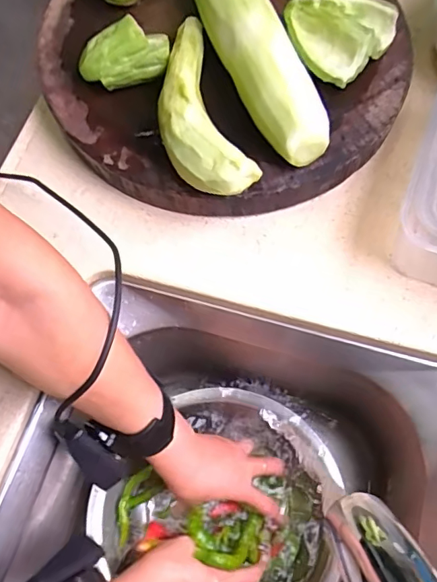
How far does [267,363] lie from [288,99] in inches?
9.47

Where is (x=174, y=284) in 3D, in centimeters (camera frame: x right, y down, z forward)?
(-4.1, -0.5, 45.7)

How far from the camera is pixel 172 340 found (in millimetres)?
496

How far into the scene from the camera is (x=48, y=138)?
52.7cm

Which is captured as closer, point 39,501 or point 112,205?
point 39,501

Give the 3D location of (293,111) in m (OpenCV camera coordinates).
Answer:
(0.063, -0.145, 0.409)

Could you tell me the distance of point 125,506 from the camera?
503mm

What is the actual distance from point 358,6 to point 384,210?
0.673ft

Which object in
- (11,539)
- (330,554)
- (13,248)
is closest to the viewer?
(13,248)

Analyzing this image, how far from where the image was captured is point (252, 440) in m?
0.53

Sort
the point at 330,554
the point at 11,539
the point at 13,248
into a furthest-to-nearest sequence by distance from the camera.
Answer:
the point at 330,554 > the point at 11,539 > the point at 13,248

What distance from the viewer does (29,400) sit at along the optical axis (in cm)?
41.8

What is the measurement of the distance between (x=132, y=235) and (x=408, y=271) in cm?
26.3

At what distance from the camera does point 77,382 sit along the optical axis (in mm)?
352

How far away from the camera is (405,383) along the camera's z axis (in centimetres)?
43.7

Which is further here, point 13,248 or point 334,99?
point 334,99

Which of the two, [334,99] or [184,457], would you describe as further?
[334,99]

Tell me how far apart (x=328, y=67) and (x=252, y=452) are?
1.332ft

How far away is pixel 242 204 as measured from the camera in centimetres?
46.1

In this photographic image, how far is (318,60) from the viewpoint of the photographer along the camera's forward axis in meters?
0.49

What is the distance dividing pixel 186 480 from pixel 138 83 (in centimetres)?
37.7

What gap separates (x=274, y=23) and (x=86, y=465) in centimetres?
41.7

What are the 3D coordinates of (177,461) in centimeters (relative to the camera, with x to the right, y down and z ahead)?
(-3.8, 15.8, 43.2)
